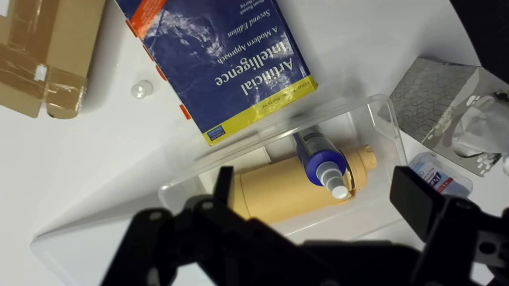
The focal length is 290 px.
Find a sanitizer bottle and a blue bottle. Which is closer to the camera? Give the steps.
Sanitizer bottle: pixel (441, 175), depth: about 45.2 cm
Blue bottle: pixel (318, 156), depth: about 34.3 cm
Comparison: 34.3 < 45.2
Closer to the camera: blue bottle
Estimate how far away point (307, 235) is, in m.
0.55
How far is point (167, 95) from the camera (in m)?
0.46
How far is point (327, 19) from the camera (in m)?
0.43
